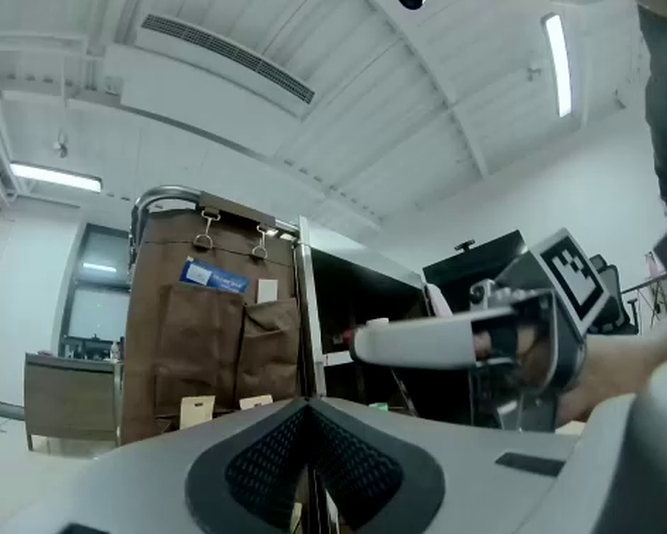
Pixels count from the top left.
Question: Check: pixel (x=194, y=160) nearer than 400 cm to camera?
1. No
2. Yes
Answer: 2

